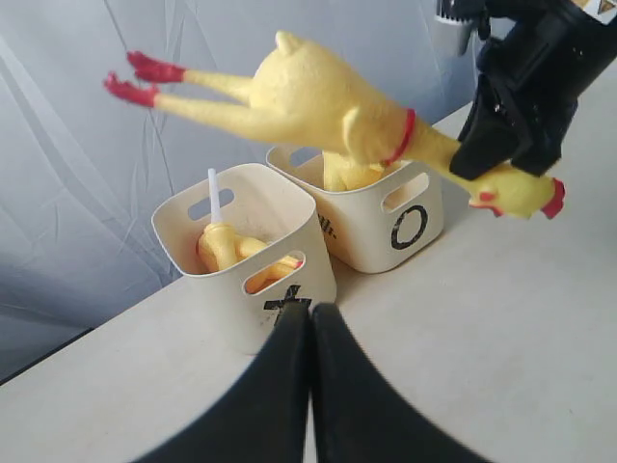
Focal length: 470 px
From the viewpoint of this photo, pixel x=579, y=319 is 49.9 cm away.
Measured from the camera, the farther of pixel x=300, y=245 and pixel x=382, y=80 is pixel x=382, y=80.
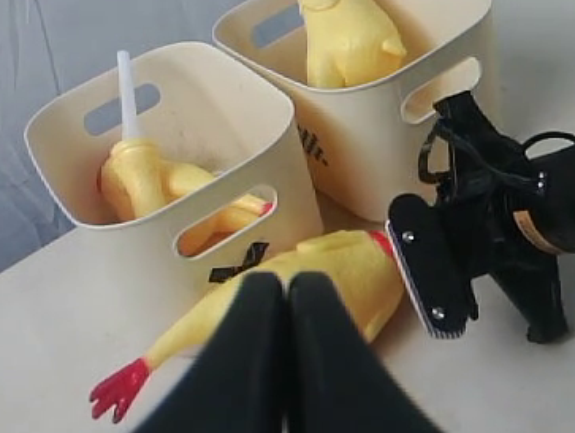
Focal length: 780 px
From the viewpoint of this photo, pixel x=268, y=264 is 54.2 cm away.
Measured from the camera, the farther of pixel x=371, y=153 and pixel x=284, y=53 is pixel x=284, y=53.
